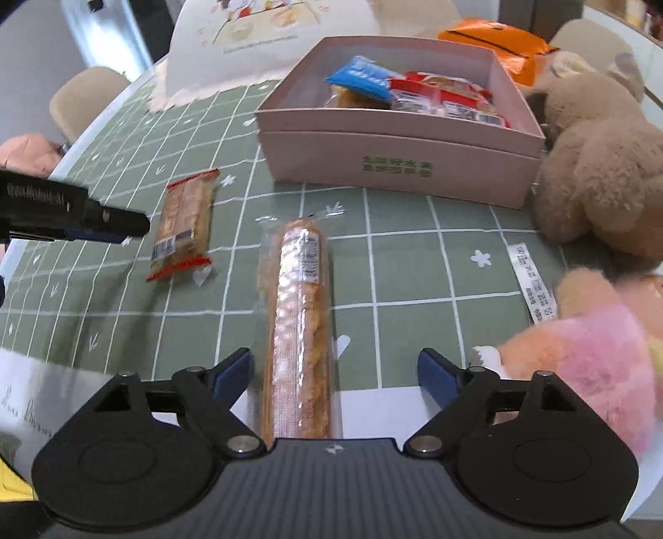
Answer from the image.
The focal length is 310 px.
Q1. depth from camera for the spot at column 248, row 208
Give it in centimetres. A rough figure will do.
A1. 23 centimetres

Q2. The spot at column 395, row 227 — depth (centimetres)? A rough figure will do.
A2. 20 centimetres

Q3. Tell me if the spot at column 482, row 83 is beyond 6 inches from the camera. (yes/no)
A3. yes

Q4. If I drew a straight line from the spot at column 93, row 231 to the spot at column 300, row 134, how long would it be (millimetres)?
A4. 146 millimetres

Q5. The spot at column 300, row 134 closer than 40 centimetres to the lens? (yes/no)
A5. yes

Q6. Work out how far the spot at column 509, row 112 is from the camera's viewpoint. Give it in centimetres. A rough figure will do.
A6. 21 centimetres

